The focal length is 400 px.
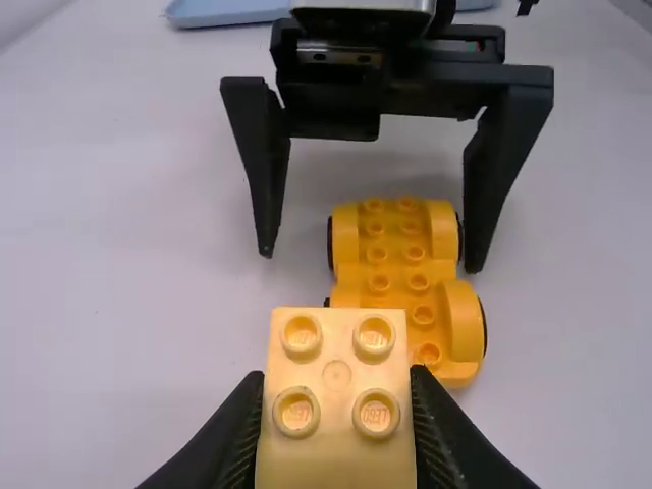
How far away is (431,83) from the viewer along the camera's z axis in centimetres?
16.3

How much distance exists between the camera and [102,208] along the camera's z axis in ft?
0.810

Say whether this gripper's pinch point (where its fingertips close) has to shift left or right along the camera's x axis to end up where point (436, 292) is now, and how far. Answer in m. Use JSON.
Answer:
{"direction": "right", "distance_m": 0.041}

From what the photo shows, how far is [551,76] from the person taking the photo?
0.517 ft

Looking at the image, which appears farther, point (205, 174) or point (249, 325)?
point (205, 174)

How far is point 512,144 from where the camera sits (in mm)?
161

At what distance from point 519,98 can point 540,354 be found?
10.5 cm

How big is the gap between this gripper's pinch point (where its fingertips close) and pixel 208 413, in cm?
8.7

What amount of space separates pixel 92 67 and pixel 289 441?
44.9cm

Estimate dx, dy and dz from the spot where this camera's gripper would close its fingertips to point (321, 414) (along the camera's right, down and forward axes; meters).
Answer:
(-0.003, 0.001, -0.011)

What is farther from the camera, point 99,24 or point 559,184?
point 99,24

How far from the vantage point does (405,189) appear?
240 mm

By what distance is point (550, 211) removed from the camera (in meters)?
0.219

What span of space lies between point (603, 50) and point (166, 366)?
41.8cm

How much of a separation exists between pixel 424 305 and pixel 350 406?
0.258 feet

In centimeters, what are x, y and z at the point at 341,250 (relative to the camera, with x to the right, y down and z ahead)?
(0.3, 0.1, 17.6)

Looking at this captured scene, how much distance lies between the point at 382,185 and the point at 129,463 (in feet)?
0.609

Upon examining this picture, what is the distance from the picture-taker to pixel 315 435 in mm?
82

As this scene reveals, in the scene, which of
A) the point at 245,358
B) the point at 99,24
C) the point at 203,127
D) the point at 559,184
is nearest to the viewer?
the point at 245,358

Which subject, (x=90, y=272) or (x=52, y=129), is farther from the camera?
(x=52, y=129)

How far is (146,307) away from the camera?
0.638ft

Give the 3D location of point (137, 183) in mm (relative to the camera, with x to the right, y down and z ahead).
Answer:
(-130, -43, 261)

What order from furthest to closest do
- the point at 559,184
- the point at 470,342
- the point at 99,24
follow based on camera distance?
the point at 99,24, the point at 559,184, the point at 470,342

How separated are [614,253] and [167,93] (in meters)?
0.351

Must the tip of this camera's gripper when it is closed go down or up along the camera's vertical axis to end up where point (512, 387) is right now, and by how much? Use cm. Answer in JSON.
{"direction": "down", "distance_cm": 2.1}

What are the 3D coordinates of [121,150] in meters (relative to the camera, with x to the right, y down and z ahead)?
(-0.157, -0.072, 0.290)

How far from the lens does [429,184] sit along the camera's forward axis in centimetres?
24.1
